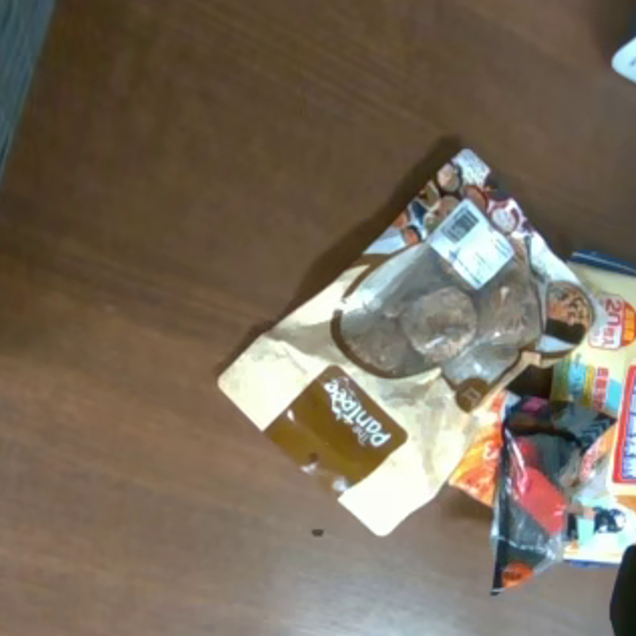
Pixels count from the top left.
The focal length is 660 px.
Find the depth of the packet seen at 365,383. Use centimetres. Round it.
I'd say 42 cm.

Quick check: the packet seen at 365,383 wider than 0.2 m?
no

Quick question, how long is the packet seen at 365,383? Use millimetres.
223 mm.

